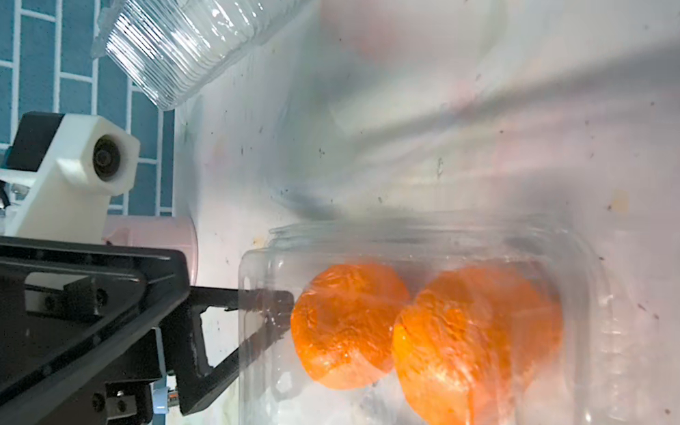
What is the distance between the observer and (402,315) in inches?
6.32

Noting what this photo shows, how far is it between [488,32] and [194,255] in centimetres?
41.5

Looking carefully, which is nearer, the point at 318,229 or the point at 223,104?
the point at 318,229

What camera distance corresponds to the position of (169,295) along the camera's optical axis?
0.608 ft

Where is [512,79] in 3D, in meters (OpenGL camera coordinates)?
(0.071, 0.050, -0.184)

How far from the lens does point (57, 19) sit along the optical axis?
2.035ft

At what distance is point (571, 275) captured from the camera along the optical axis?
160 millimetres

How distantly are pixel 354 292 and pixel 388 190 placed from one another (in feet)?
0.264

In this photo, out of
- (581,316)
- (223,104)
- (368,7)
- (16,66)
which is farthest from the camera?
(16,66)

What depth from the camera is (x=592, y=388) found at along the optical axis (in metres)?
0.152

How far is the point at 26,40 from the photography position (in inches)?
23.72

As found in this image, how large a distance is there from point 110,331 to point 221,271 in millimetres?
290

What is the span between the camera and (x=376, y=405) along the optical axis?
25.0cm

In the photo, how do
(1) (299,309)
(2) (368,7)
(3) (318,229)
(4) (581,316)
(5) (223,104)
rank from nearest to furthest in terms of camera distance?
(4) (581,316)
(1) (299,309)
(2) (368,7)
(3) (318,229)
(5) (223,104)

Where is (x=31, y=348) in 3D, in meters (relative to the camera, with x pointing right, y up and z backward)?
(-0.101, -0.042, -0.158)

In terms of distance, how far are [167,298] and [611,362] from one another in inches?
6.40

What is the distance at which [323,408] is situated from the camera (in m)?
0.296

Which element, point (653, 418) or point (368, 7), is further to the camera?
point (368, 7)

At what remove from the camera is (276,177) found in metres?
0.364

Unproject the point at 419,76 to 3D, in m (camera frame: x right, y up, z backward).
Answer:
(0.041, 0.064, -0.231)

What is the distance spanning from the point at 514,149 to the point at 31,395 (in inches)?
7.38

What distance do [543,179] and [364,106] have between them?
0.126m

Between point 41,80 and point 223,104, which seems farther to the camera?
point 41,80
